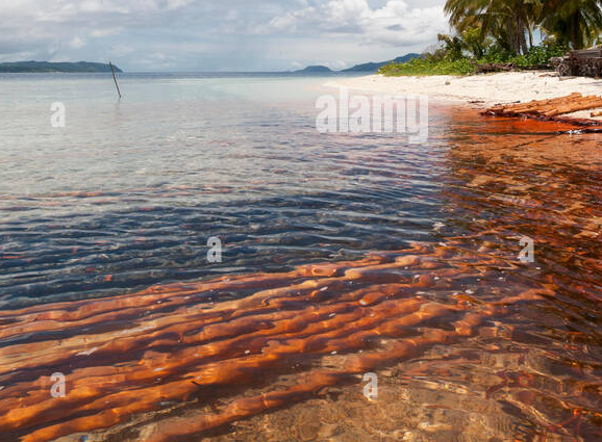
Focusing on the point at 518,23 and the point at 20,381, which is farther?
the point at 518,23

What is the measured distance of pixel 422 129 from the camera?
56.3ft

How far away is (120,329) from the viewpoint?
4.36m

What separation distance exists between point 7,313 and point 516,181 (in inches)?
291

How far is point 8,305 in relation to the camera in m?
4.99

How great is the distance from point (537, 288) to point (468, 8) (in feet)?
158

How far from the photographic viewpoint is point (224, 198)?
8742 mm

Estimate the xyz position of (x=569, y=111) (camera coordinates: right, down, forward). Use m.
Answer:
(9.41, -3.83, 17.55)

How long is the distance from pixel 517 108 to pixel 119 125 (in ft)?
52.3

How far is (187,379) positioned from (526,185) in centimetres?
682

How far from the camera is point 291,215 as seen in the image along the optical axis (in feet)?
24.6

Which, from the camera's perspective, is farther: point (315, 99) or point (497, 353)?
point (315, 99)

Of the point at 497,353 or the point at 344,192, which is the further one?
the point at 344,192

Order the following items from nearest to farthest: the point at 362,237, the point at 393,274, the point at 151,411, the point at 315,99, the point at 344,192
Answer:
the point at 151,411
the point at 393,274
the point at 362,237
the point at 344,192
the point at 315,99

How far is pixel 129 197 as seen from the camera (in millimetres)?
9000

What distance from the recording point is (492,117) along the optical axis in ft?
65.0

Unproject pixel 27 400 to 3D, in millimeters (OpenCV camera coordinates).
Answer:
(-1526, 1003, 3498)

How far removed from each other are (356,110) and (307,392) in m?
25.6

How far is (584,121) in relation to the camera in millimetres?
15929

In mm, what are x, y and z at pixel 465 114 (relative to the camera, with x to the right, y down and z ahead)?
(6786, -4382, 21111)

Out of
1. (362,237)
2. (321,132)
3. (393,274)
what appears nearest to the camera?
(393,274)

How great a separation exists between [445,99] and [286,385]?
30.4 metres

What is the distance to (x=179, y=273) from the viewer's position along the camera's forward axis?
18.3ft
